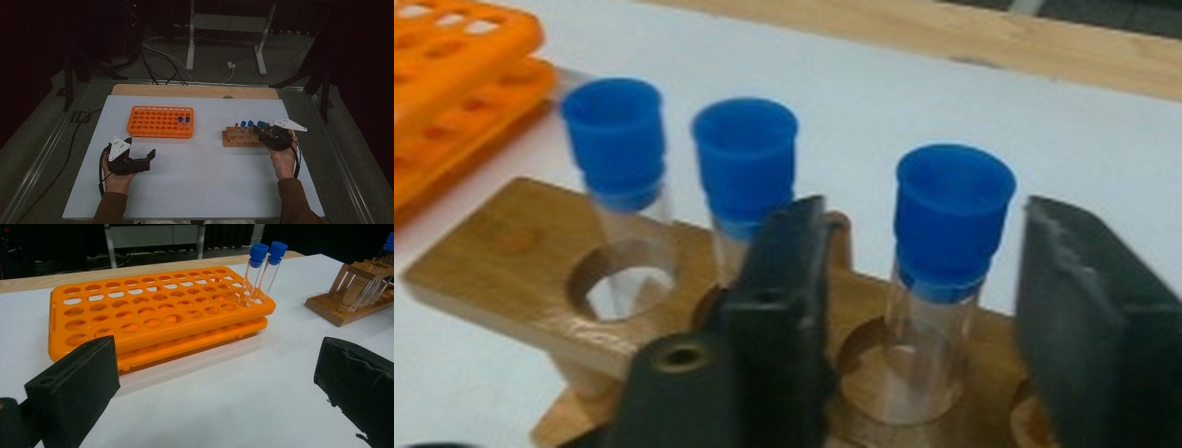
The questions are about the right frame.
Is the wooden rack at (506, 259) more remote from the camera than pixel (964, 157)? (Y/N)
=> Y
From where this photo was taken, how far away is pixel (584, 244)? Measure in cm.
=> About 14.4 cm
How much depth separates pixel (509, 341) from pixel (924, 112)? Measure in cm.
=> About 6.7 cm
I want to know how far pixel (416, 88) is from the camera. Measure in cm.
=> About 27.4 cm
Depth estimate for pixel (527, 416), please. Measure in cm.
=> About 21.6 cm
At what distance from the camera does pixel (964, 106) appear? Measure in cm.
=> About 30.4 cm
